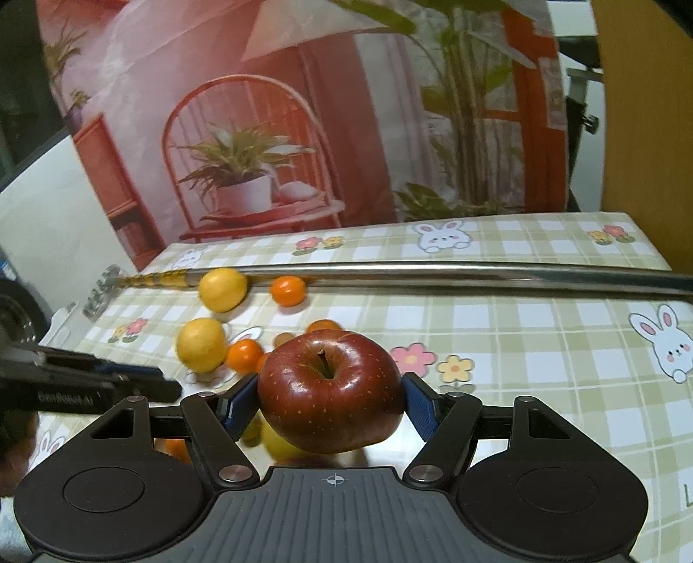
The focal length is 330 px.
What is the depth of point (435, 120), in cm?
51.8
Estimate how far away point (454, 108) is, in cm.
49.2
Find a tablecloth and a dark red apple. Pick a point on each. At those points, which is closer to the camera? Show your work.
Tablecloth: at (542, 329), depth ≈ 25.2 cm
Dark red apple: at (330, 392), depth ≈ 11.4 cm
Compare the depths: 11.4 < 25.2
Closer: dark red apple
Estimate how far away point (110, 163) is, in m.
0.695
